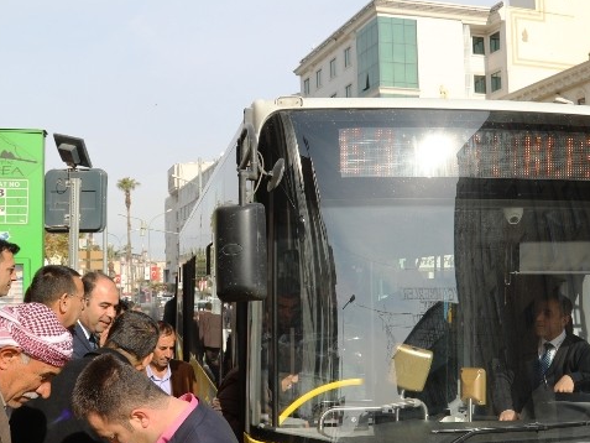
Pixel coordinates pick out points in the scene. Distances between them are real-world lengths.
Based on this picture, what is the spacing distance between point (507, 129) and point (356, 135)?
773 millimetres

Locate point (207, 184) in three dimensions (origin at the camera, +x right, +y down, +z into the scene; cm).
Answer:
(-87, -36, 871)

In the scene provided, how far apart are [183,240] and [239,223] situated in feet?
24.3

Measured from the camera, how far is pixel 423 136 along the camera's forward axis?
14.4ft

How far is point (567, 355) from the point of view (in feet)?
14.4

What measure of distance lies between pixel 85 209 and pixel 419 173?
5.08 metres

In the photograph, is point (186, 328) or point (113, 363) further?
point (186, 328)

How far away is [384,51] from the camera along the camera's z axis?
189 feet

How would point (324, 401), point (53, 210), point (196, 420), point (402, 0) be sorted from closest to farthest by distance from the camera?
point (196, 420)
point (324, 401)
point (53, 210)
point (402, 0)

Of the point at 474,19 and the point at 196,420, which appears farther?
the point at 474,19

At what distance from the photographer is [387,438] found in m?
3.88

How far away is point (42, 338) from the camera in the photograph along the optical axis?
2.65m

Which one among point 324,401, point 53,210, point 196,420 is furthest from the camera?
point 53,210

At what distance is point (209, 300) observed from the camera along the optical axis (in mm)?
6554

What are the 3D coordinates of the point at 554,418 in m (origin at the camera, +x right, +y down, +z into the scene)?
(1.19, 0.91, 4.07)

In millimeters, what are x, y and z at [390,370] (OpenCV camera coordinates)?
(437, 686, 4057)

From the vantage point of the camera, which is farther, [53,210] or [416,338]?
[53,210]

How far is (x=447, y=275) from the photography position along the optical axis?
419 centimetres

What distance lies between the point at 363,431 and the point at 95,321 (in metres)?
2.51

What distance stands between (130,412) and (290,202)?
1.86m

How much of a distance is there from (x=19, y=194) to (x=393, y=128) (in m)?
8.16

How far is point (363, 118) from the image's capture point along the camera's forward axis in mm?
4380

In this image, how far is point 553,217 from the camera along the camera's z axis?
14.4 feet
